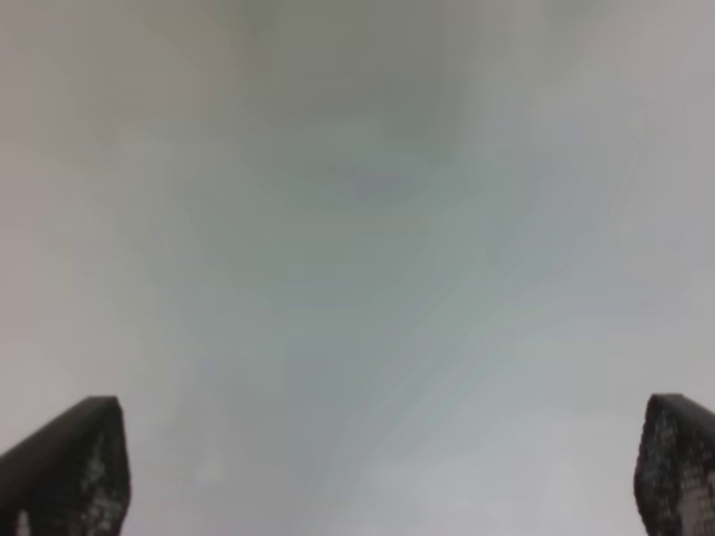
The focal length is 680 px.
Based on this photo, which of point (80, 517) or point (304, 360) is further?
point (304, 360)

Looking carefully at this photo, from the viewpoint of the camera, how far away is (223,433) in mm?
240

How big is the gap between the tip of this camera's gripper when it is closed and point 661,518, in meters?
0.052

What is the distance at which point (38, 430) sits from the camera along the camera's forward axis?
0.102m

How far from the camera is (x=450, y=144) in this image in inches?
8.78

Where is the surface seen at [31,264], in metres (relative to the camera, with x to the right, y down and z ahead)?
(-0.108, -0.002, 0.226)

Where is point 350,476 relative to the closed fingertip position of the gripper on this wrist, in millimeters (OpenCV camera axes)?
(-6, 44, 125)

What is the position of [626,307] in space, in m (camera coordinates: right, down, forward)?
(0.092, 0.013, 0.237)

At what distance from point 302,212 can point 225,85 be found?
0.154ft

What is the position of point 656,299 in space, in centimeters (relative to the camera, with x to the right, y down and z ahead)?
(10.2, 1.1, 23.6)

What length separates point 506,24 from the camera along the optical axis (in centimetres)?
21.5

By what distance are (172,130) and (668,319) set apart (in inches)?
7.06

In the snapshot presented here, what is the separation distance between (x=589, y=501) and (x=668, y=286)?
0.084 metres

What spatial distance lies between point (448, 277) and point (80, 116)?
0.427 feet

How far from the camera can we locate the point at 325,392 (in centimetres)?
23.8

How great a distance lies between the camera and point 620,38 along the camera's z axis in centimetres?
21.7

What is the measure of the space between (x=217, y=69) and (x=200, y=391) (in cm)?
10.8

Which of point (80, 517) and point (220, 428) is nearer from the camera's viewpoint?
point (80, 517)

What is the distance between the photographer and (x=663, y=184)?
8.97 inches

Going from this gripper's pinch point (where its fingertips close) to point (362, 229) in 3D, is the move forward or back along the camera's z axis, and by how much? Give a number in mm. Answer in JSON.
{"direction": "forward", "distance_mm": 108}

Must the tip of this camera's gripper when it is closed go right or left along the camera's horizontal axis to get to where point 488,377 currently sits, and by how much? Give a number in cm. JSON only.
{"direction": "right", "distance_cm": 4.3}

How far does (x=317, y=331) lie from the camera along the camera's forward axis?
9.21 inches

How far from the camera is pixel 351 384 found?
0.238 meters

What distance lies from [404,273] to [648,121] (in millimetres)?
93
